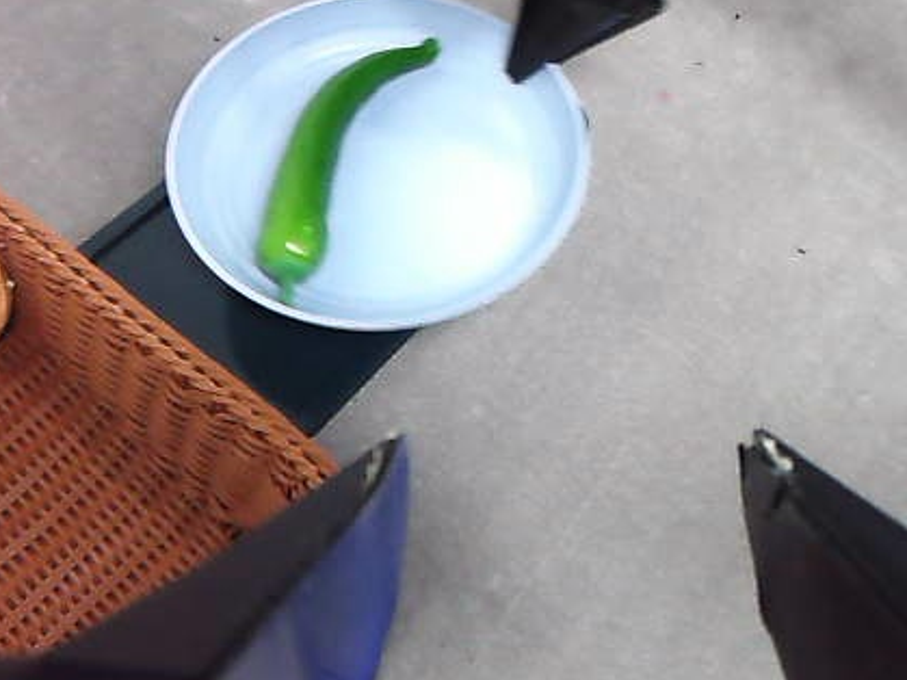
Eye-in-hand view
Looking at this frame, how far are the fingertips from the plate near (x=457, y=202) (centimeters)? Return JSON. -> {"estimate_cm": 43.1}
